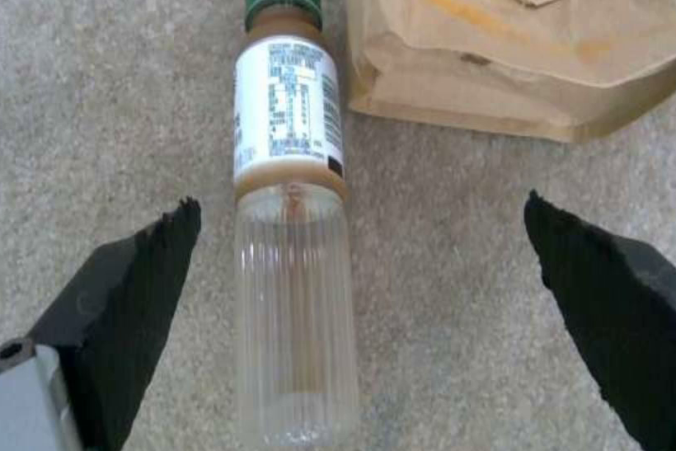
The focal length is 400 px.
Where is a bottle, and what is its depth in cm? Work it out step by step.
Pixel: (303, 238)
Edge pixels: (237, 201), (344, 199)
Apparent size = √((344 − 237)² + (201 − 199)²) = 107 px
True size ≈ 4.7 cm
Distance = focal length × true size ÷ apparent size = 400 × 4.7 ÷ 107 = 17.6 cm
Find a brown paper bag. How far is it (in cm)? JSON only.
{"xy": [462, 43], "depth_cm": 16.9}
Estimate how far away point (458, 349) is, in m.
0.20
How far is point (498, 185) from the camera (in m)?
0.22
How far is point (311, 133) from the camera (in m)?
0.17
